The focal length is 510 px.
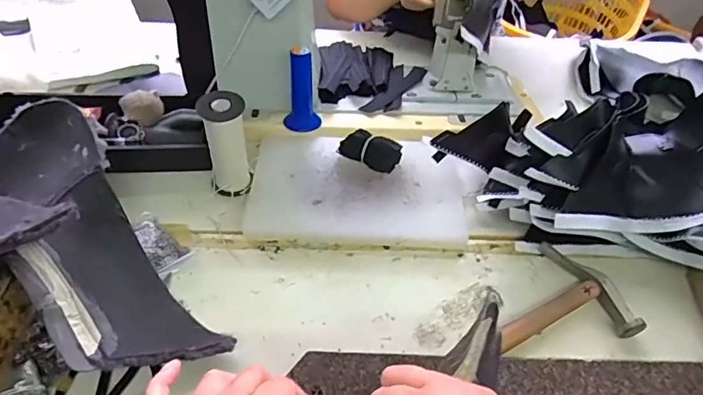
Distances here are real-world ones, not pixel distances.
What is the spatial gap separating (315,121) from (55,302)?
0.441m

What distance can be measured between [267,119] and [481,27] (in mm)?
379

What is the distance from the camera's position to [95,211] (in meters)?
0.608

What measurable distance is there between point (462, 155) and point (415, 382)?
1.550ft

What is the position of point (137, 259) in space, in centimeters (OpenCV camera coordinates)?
(-25.8, 7.5, 61.5)

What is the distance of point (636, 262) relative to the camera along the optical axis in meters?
0.659

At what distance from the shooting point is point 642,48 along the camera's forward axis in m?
1.159

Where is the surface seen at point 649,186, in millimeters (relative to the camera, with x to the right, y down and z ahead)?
(387, -14, 660)

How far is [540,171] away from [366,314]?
26.2 centimetres

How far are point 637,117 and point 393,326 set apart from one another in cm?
51.7

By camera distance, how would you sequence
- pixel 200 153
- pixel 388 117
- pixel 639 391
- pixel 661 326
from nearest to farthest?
pixel 639 391
pixel 661 326
pixel 200 153
pixel 388 117

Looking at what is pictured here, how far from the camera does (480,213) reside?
0.727 metres

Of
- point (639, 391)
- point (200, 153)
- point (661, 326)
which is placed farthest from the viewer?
point (200, 153)

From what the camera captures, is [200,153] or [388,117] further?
[388,117]

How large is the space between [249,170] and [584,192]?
0.444 metres

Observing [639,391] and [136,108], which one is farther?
[136,108]

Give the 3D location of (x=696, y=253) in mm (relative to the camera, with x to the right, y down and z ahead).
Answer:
(416, 67, 612)

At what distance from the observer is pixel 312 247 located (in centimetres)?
67.6

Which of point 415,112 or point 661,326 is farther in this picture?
point 415,112

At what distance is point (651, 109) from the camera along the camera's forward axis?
0.907 metres

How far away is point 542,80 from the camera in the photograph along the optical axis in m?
1.041

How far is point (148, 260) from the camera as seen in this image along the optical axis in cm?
62.3

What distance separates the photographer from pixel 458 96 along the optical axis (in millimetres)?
891
